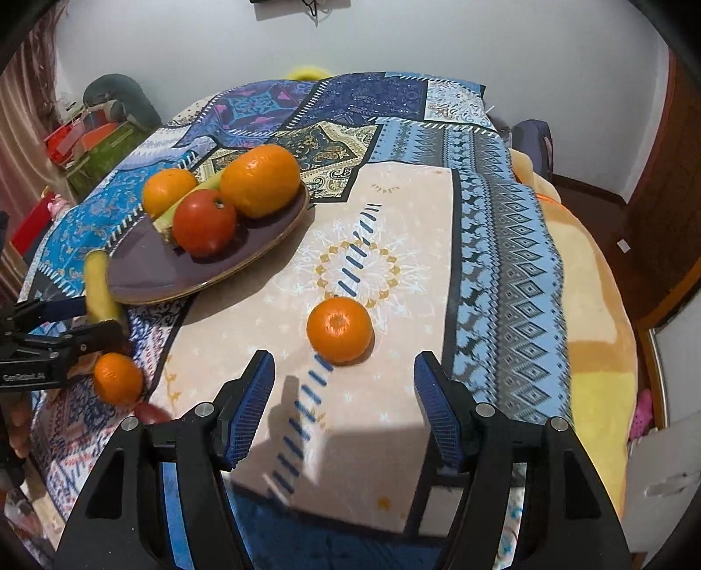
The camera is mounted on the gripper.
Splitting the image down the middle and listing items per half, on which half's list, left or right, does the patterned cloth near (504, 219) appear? Right.
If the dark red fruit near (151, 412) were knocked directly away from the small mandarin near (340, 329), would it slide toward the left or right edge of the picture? Left.
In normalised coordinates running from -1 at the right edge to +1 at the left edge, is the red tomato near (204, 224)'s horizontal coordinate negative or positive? Positive.
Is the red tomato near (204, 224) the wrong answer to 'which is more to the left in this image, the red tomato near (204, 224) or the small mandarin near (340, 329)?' No.
